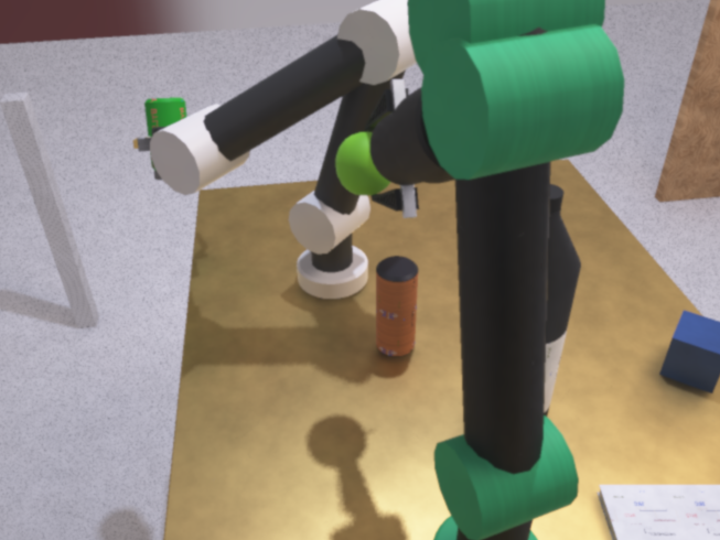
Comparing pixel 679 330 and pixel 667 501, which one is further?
pixel 679 330

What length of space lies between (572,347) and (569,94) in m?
0.602

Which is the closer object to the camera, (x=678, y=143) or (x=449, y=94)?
(x=449, y=94)

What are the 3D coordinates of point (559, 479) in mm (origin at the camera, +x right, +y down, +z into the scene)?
(158, 166, 535)

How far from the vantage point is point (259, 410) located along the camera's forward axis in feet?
2.719

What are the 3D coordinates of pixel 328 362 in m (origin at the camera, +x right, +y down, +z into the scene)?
(-0.043, 0.123, 0.896)

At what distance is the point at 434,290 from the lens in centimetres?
101.8

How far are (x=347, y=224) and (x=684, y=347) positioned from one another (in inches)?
18.02

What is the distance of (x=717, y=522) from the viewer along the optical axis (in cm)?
68.6

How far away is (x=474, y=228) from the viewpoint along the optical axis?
449 mm

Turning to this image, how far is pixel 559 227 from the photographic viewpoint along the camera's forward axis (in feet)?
2.107

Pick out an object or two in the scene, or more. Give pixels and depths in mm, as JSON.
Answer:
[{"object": "can", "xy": [396, 305], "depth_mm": 845}, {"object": "block", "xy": [698, 351], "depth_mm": 824}]

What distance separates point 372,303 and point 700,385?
0.442m

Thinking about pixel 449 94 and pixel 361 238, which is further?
pixel 361 238

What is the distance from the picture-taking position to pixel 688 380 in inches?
33.59

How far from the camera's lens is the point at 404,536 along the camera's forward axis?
2.266 feet

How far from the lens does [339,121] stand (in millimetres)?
841

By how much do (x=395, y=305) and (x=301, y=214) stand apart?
0.201 m
